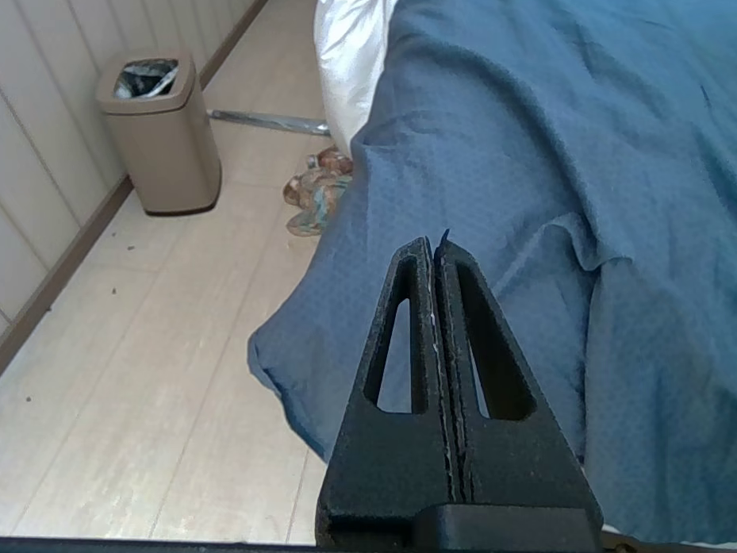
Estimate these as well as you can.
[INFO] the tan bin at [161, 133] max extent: 338 millimetres
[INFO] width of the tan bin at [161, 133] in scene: 183 millimetres
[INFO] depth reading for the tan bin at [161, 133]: 998 millimetres
